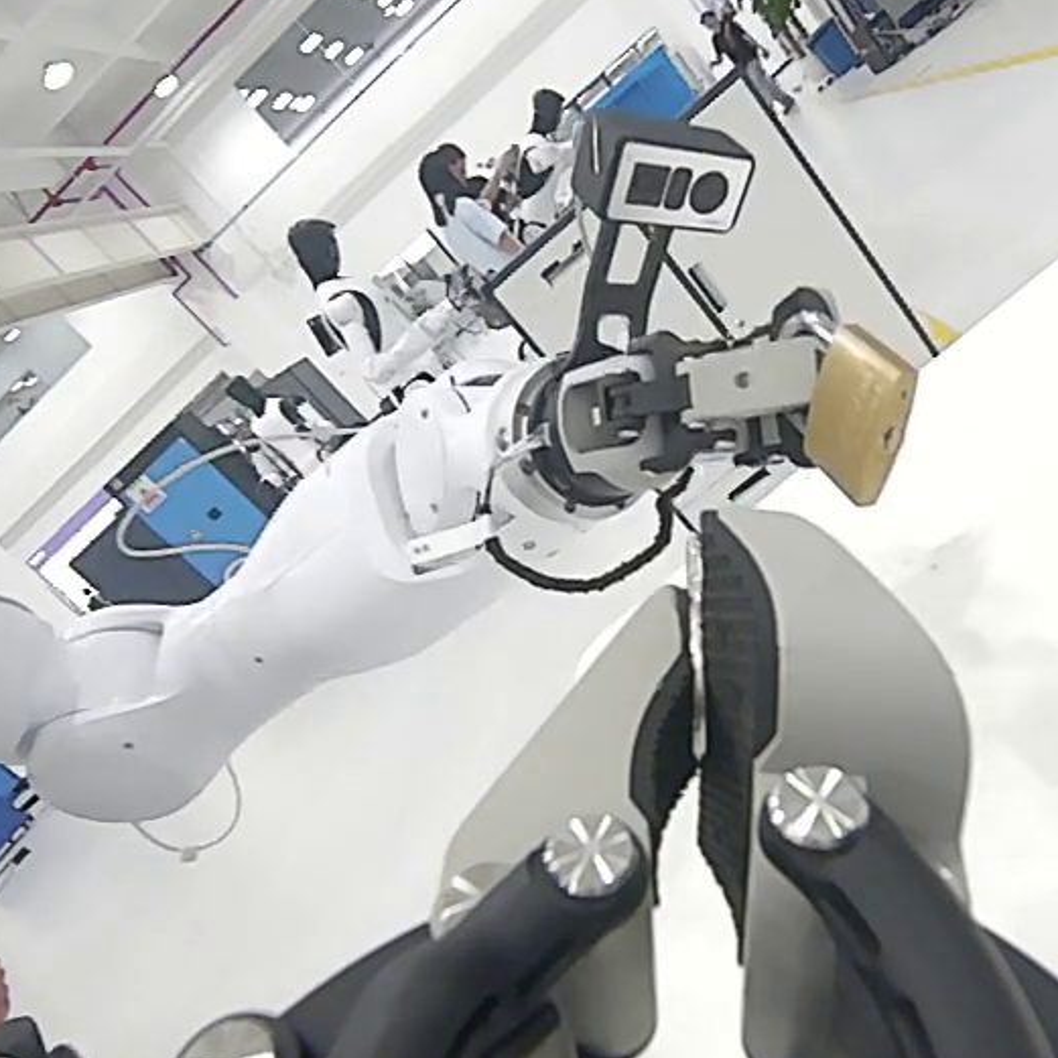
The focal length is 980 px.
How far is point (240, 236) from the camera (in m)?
6.11
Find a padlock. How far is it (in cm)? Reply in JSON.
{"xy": [857, 407], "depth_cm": 31.2}
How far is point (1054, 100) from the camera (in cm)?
369.3
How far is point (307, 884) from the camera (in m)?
2.68
